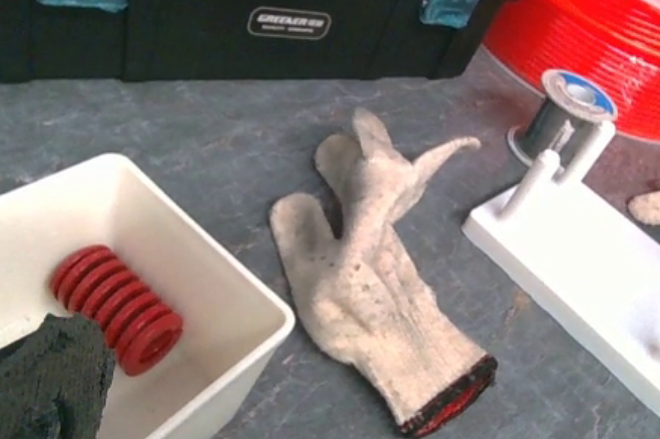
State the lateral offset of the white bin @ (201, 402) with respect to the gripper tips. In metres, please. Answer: Left by 0.061 m
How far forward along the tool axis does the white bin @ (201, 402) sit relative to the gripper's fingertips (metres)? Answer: Approximately 0.061 m
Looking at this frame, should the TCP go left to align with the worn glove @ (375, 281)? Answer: Yes
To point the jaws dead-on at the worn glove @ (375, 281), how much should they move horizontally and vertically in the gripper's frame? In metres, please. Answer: Left by 0.011 m and down by 0.108 m
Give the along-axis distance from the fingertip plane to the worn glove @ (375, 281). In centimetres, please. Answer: Approximately 17.0 cm
